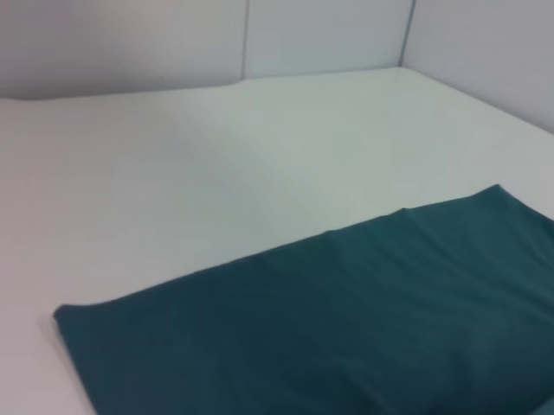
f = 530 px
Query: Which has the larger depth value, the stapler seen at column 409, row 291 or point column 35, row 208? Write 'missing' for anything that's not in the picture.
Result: missing
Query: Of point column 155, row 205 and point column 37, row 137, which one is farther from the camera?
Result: Point column 37, row 137.
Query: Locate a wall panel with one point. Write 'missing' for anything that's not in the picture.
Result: column 320, row 35
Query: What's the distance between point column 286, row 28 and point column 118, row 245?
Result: 58.5 cm.
